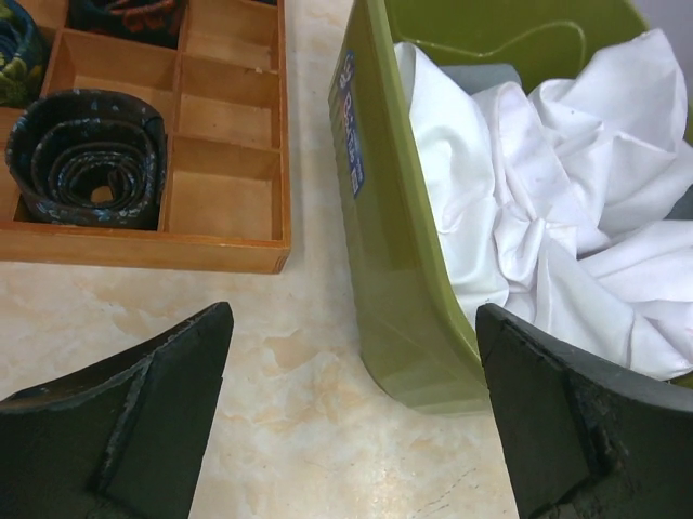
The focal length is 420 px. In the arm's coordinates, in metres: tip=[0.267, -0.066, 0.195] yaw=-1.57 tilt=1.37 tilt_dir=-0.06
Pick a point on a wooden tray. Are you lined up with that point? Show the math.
Wooden tray: at (218, 89)
Where the gripper would land, going straight down: (276, 399)
Gap right in the image ≈ -0.083 m
Gap up in the image ≈ 0.261 m
Image right, in the arm's axes = (cos(yaw), sin(yaw)) = (cos(-1.57), sin(-1.57)) = (0.001, -1.000)
Image up, in the arm's axes = (-sin(yaw), cos(yaw)) = (1.000, 0.001)
Move = gap right × image right + gap up × image up = -0.083 × (0.001, -1.000) + 0.261 × (1.000, 0.001) = (0.261, 0.083) m
Target = tip + move = (0.267, -0.066) + (0.261, 0.083) = (0.528, 0.017) m
Length of the move = √(0.261² + 0.083²) = 0.274 m
Lined up (within 0.02 m)? 0.274 ≥ 0.02, so no
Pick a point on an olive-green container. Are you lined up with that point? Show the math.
Olive-green container: at (419, 351)
Where the gripper would land, going straight down: (276, 399)
Gap right in the image ≈ 0.058 m
Gap up in the image ≈ 0.010 m
Image right, in the arm's axes = (cos(yaw), sin(yaw)) = (cos(-1.57), sin(-1.57)) = (0.001, -1.000)
Image up, in the arm's axes = (-sin(yaw), cos(yaw)) = (1.000, 0.001)
Move = gap right × image right + gap up × image up = 0.058 × (0.001, -1.000) + 0.010 × (1.000, 0.001) = (0.010, -0.058) m
Target = tip + move = (0.267, -0.066) + (0.010, -0.058) = (0.277, -0.124) m
Length of the move = √(0.010² + (-0.058)²) = 0.059 m
Lined up (within 0.02 m)? 0.059 ≥ 0.02, so no
